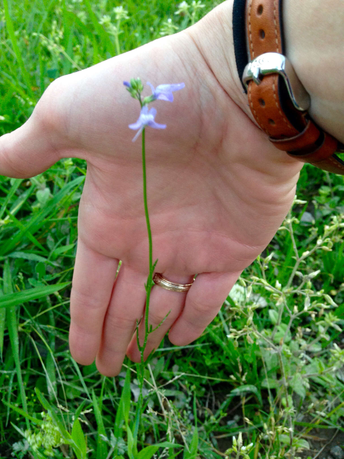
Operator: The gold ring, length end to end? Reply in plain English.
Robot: The estimated length of the gold ring is 1.8 cm.
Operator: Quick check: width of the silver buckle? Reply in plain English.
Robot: From the image, the width of the silver buckle is estimated at 2.7 cm.
